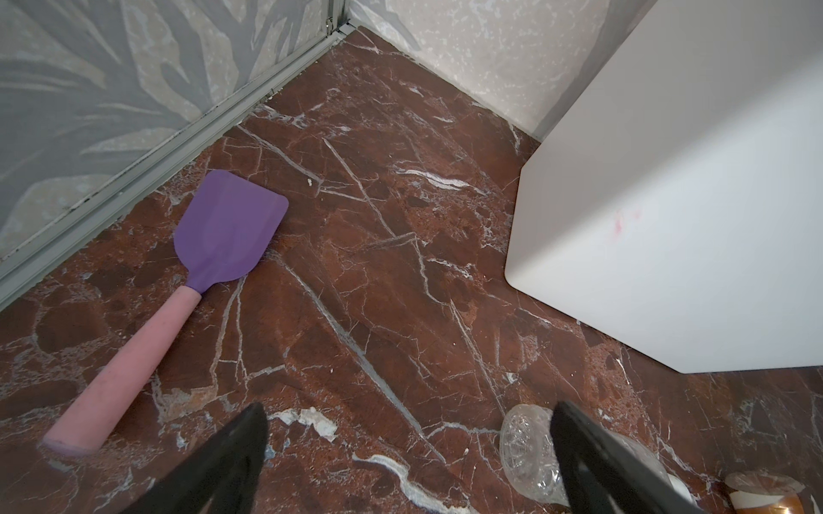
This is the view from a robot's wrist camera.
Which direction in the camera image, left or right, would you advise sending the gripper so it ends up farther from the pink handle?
right
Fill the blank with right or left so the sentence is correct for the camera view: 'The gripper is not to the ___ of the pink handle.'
left
